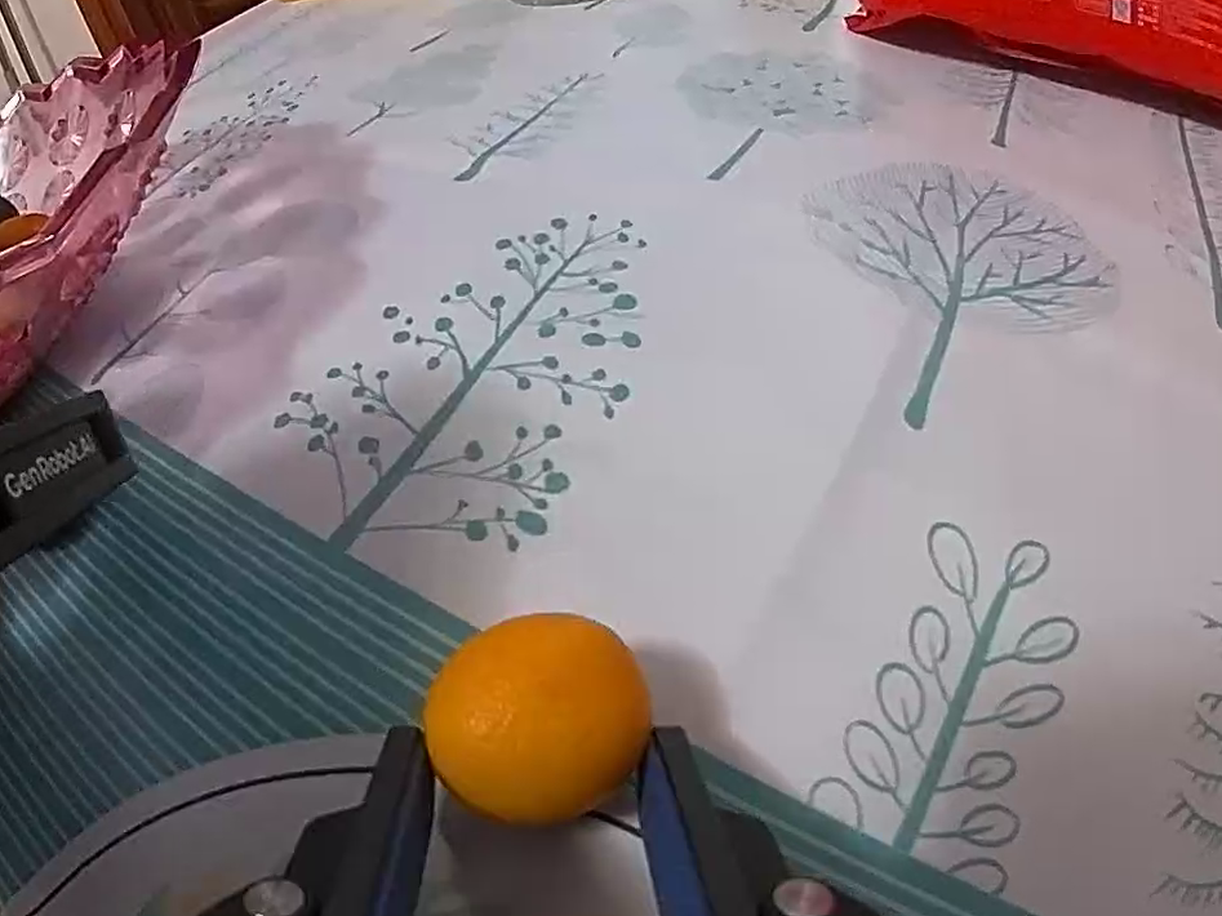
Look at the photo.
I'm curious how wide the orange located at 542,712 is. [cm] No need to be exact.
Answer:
Approximately 3 centimetres.
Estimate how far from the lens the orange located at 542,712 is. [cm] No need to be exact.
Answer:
Approximately 11 centimetres.
